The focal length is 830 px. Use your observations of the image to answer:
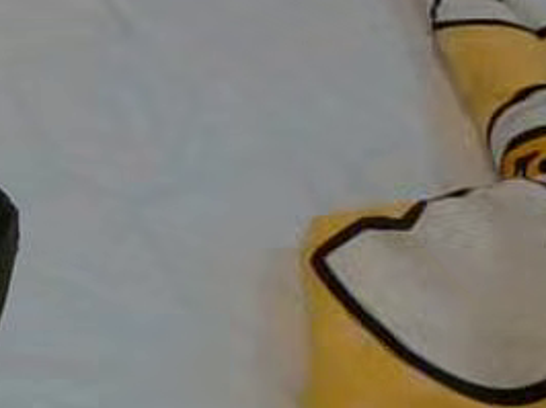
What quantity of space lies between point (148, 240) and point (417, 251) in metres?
0.114

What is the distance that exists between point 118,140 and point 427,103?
0.163 metres

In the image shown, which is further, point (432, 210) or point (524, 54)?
point (524, 54)

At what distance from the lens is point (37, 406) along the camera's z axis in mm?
298

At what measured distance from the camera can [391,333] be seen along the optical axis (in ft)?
0.965

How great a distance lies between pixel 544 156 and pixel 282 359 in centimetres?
14.3

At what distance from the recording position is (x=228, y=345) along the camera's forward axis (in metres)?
0.323

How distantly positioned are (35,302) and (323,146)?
0.516 feet

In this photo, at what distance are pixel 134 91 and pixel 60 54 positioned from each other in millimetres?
49

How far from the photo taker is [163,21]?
46.6 centimetres

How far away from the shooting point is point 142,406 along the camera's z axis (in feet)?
0.992

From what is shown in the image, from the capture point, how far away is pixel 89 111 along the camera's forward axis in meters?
0.405

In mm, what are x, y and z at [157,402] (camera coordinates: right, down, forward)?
(-42, 71, 304)

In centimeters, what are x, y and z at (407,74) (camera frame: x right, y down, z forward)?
(7.3, -7.1, 45.6)

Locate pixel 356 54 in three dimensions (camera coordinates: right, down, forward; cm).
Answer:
(4.6, -8.4, 46.4)

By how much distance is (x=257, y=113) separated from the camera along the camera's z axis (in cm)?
41.8

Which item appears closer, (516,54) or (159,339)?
(159,339)

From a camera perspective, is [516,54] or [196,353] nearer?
[196,353]

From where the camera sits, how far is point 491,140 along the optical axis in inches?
15.70

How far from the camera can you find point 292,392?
1.021 feet

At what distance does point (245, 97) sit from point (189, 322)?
0.469ft
